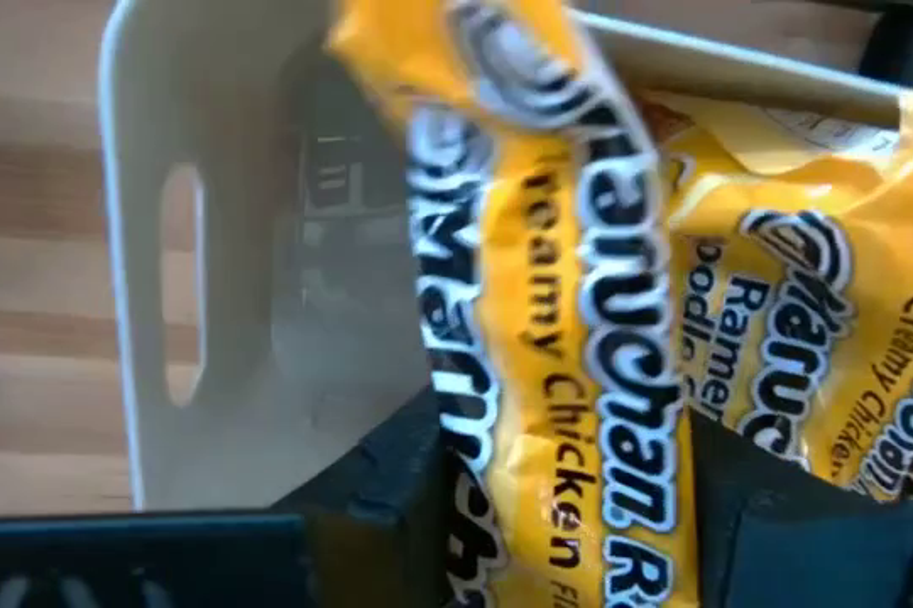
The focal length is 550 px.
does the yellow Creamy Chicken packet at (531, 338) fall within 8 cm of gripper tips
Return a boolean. true
